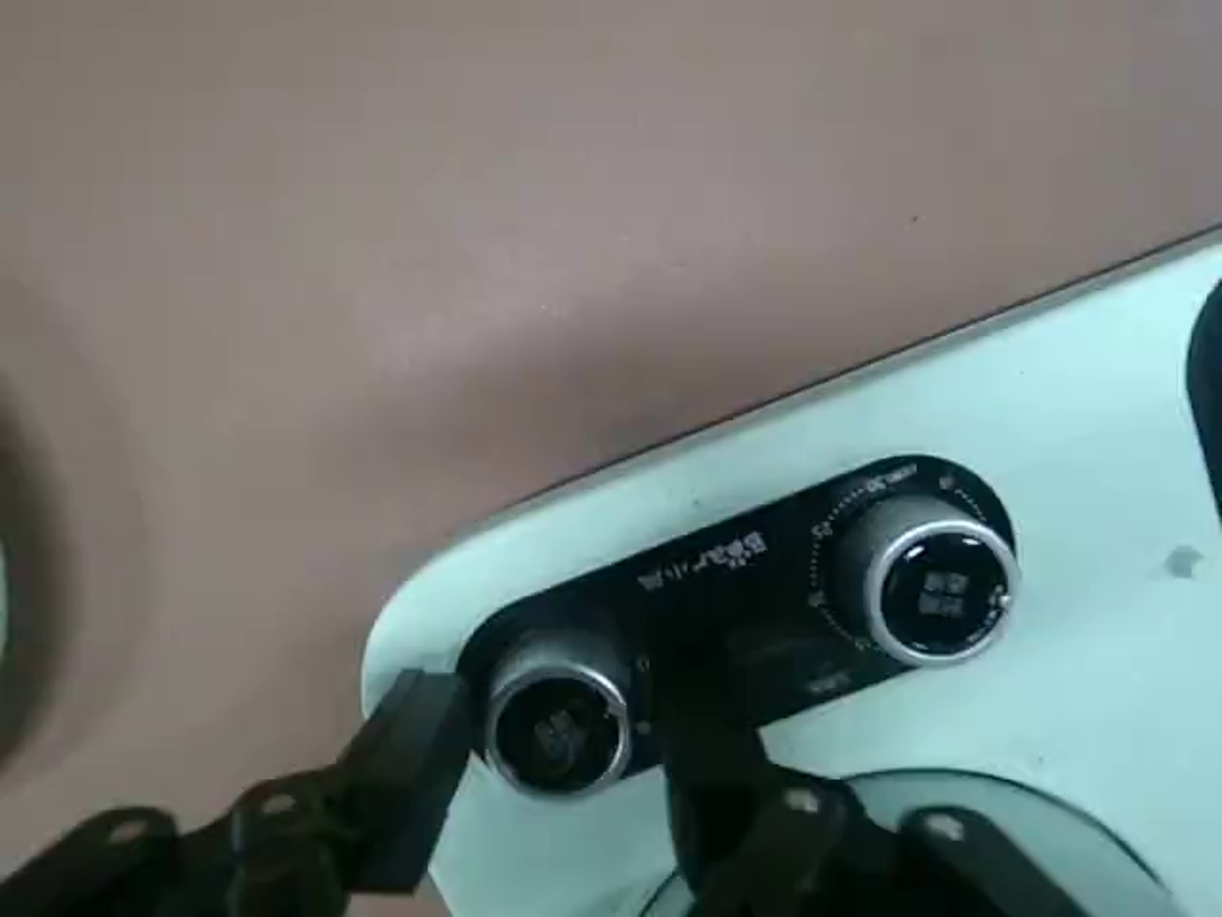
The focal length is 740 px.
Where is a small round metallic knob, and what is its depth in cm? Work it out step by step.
Position in the image: (927, 577)
Edges: (882, 650), (965, 513)
Size in pixels = sqrt((965 - 882)^2 + (650 - 513)^2) = 160 px
Real size: about 3.2 cm
Distance from the camera = focal length * real size / size in pixels = 740 * 3.2 / 160 = 14.8 cm
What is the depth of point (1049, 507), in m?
0.167
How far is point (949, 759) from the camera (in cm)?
17.8
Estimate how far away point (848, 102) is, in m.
0.204
